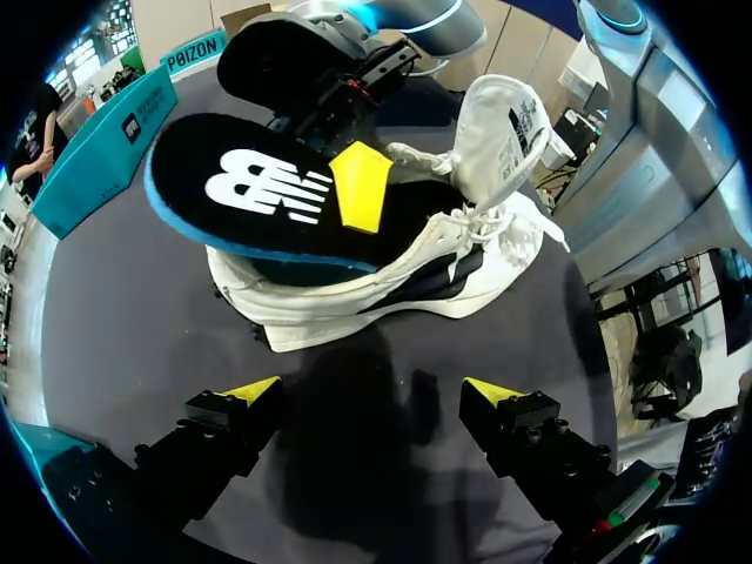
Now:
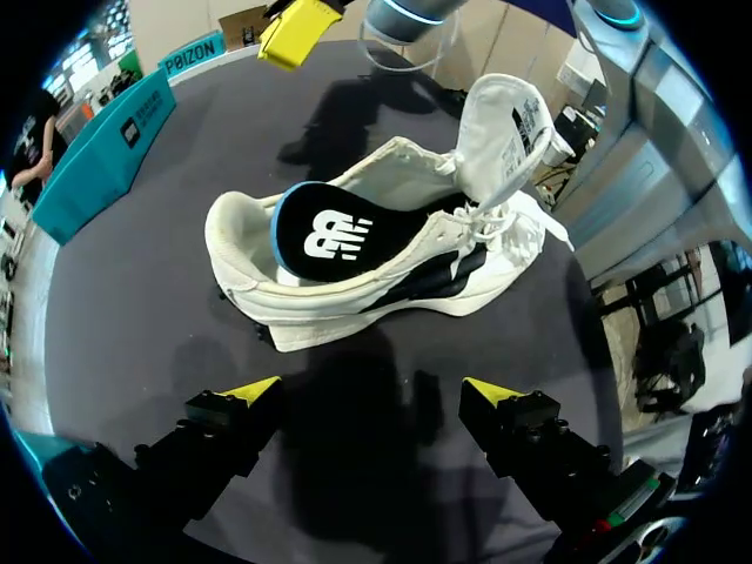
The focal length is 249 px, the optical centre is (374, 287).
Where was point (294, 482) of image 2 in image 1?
[288, 481]
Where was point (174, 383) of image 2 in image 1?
[170, 380]
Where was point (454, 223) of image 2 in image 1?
[453, 225]
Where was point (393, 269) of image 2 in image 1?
[393, 273]
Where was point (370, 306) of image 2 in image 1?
[368, 307]
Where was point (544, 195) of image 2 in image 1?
[545, 198]
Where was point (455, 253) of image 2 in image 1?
[453, 254]
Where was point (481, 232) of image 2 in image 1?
[477, 232]
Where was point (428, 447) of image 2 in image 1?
[423, 448]
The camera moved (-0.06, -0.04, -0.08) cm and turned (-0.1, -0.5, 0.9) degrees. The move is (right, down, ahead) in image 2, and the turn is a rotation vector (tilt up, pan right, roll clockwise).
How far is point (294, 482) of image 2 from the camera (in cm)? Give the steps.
Match in image 1: (288, 481)
Lens distortion: too large to triangulate
Depth: about 14.8 cm
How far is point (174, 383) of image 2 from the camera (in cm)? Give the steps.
Match in image 1: (170, 380)
Lens distortion: too large to triangulate
Depth: about 16.4 cm
